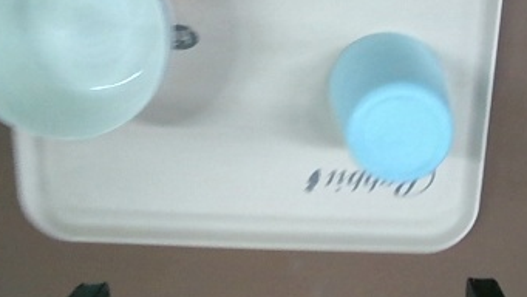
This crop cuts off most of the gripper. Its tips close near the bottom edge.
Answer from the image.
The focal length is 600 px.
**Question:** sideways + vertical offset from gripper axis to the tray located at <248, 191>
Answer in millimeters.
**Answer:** 45 millimeters to the left, 44 millimeters down.

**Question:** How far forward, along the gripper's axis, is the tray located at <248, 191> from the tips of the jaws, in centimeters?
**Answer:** 23.8 centimeters.

